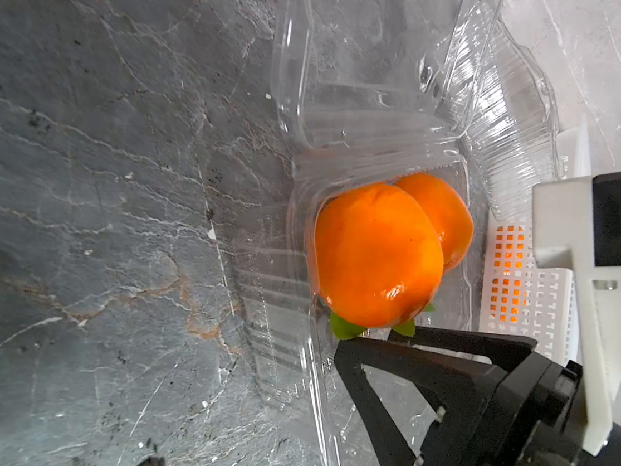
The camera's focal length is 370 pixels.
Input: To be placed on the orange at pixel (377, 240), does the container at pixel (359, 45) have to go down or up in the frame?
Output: Down.
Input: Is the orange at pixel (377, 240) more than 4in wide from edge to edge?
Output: No.
